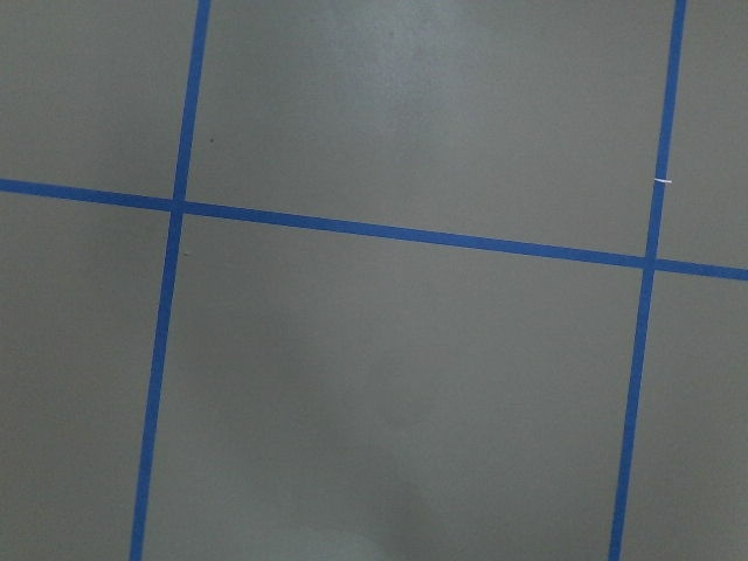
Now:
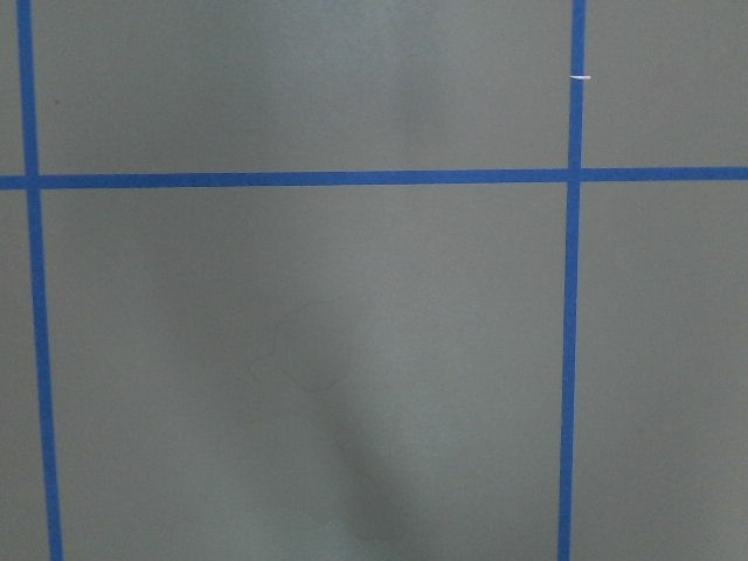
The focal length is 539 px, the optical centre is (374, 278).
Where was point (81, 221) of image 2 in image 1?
[215, 246]
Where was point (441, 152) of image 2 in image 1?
[539, 228]
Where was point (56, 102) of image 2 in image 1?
[213, 140]
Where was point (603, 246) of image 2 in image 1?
[669, 328]
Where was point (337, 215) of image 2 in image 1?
[442, 271]
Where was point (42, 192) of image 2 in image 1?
[185, 216]
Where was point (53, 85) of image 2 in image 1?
[212, 125]
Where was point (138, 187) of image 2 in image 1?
[272, 223]
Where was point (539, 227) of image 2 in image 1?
[616, 304]
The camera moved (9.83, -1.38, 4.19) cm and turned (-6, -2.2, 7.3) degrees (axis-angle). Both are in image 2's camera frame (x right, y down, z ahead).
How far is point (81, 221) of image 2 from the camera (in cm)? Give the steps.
Same point in image 1: (215, 246)
Lens distortion: small
Without the rotation = (215, 246) rotated by (6, 2.2, -7.3) degrees = (229, 209)
Disparity in x = 229 − 81 = 148 px
Pixels from centre = 229 − 374 = -145 px
Depth = (focal length × move right − pixels from centre × move ahead) / disparity = (539 × 9.83 − (-145) × 4.19) / 148 = (5298.37 − (-607.55)) / 148 = 5905.92 / 148 = 39.9 cm
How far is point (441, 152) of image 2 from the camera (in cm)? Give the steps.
Same point in image 1: (539, 228)
Lens distortion: small
Without the rotation = (539, 228) rotated by (6, 2.2, -7.3) degrees = (553, 147)
Disparity in x = 553 − 441 = 112 px
Pixels from centre = 553 − 374 = 179 px
Depth = (focal length × move right − pixels from centre × move ahead) / disparity = (539 × 9.83 − 179 × 4.19) / 112 = (5298.37 − 750.01) / 112 = 4548.36 / 112 = 40.6 cm
